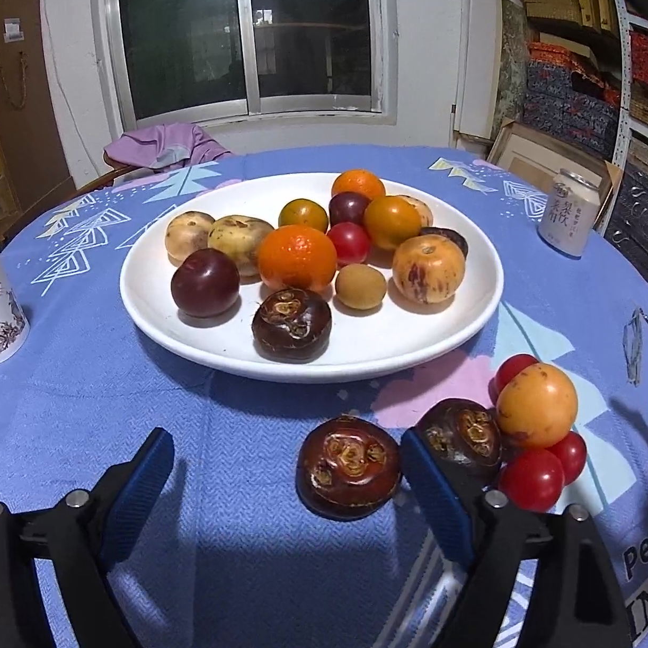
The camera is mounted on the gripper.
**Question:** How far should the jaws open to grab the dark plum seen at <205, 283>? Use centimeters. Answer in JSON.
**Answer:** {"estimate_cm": 3.9}

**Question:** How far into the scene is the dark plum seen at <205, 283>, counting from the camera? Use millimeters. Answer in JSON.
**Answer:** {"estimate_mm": 166}

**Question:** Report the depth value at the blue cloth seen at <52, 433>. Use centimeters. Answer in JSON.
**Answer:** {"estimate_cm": 14.6}

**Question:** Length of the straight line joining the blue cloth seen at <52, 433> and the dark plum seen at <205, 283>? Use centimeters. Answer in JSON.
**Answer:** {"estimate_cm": 12.4}

